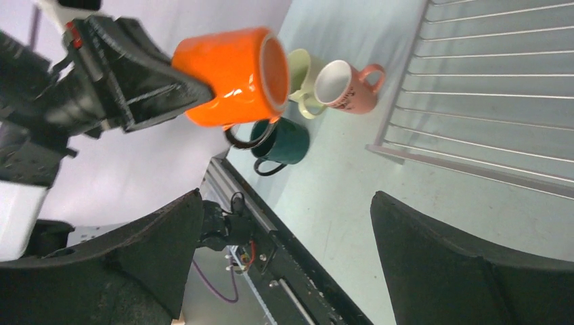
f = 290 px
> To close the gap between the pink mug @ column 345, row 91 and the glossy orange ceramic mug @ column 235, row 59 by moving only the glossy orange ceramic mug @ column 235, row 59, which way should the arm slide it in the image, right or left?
right
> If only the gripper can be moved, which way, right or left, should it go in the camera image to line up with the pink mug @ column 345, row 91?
right
